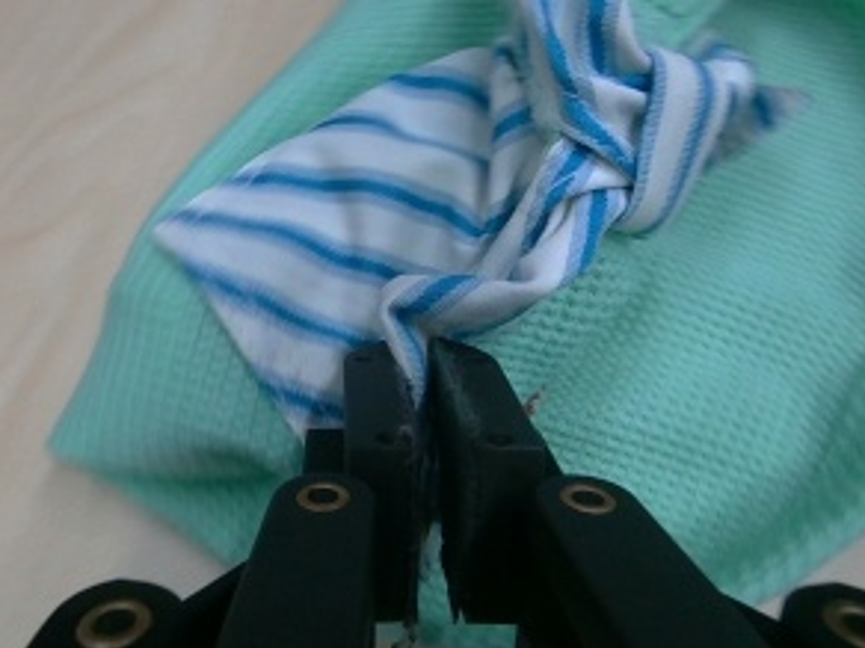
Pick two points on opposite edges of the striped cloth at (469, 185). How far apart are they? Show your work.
Real size: about 8.3 cm
Edge pixels: (238, 350), (661, 50)
Apparent size = sqrt((661 - 238)^2 + (350 - 50)^2) = 519 px
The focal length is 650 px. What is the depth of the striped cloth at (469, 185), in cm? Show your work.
Distance = focal length * real size / apparent size = 650 * 8.3 / 519 = 10.4 cm
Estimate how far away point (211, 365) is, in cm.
10.4
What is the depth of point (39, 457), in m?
0.132
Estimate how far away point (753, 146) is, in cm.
12.0
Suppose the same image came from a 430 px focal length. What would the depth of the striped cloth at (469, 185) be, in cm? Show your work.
Distance = focal length * real size / apparent size = 430 * 8.3 / 519 = 6.9 cm
